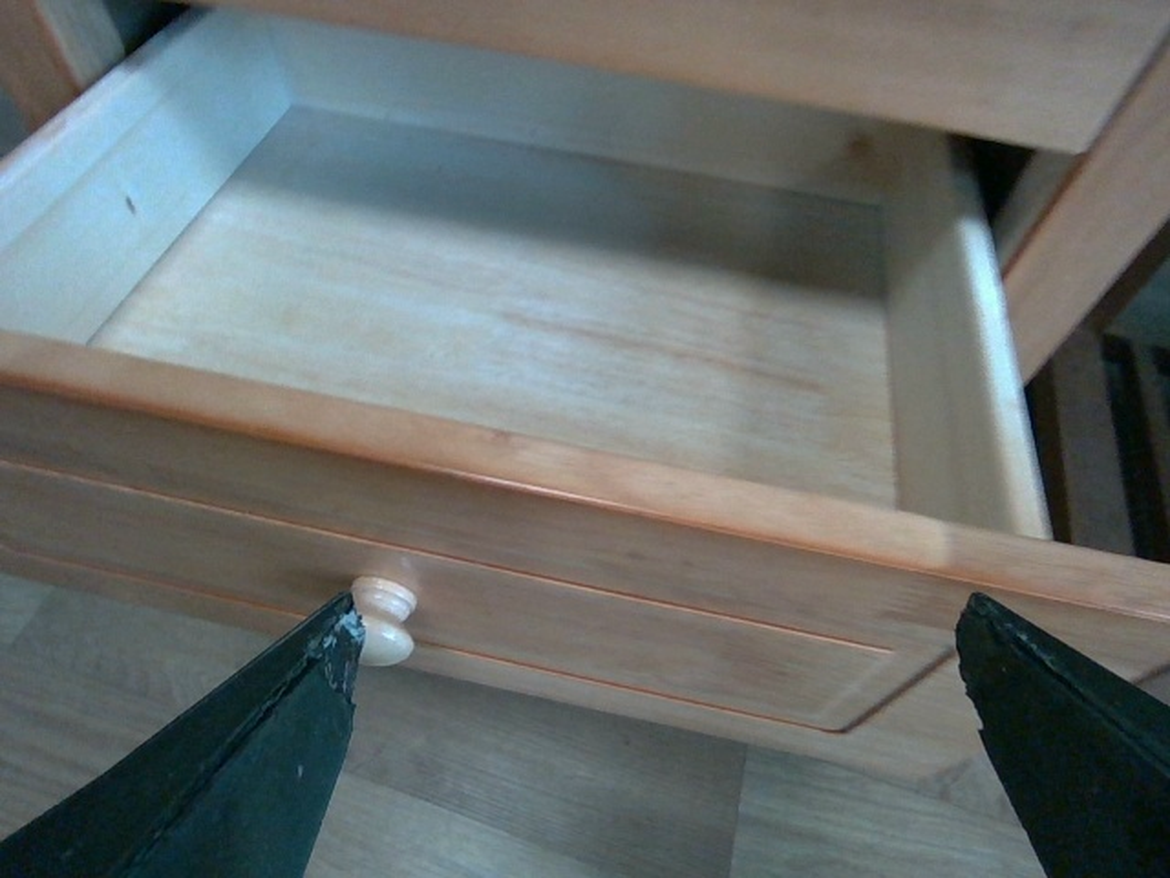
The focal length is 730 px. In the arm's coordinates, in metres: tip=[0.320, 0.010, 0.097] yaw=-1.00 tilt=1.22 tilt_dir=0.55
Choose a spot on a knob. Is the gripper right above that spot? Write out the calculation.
Knob: at (384, 602)
Going straight down, the gripper lands at: (588, 841)
Gap right in the picture ≈ -0.058 m
Gap up in the picture ≈ 0.047 m
Picture right, in the arm's axes = (cos(yaw), sin(yaw)) = (cos(-1.00), sin(-1.00)) = (0.540, -0.841)
Picture up, in the arm's axes = (-sin(yaw), cos(yaw)) = (0.841, 0.540)
Move = gap right · picture right + gap up · picture up = -0.058 · (0.540, -0.841) + 0.047 · (0.841, 0.540) = (0.008, 0.074) m
Target = tip + move = (0.320, 0.010) + (0.008, 0.074) = (0.328, 0.084) m
Length of the move = √(0.008² + 0.074²) = 0.074 m
Lined up (within 0.02 m)? 0.074 ≥ 0.02, so no
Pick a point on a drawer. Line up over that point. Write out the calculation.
Drawer: at (640, 357)
Going straight down, the gripper lands at: (588, 841)
Gap right in the picture ≈ 0.020 m
Gap up in the picture ≈ 0.185 m
Picture right, in the arm's axes = (cos(yaw), sin(yaw)) = (cos(-1.00), sin(-1.00)) = (0.540, -0.841)
Picture up, in the arm's axes = (-sin(yaw), cos(yaw)) = (0.841, 0.540)
Move = gap right · picture right + gap up · picture up = 0.020 · (0.540, -0.841) + 0.185 · (0.841, 0.540) = (0.166, 0.083) m
Target = tip + move = (0.320, 0.010) + (0.166, 0.083) = (0.486, 0.093) m
Length of the move = √(0.166² + 0.083²) = 0.186 m
Lined up to begin with (within 0.02 m)? 0.186 ≥ 0.02, so no
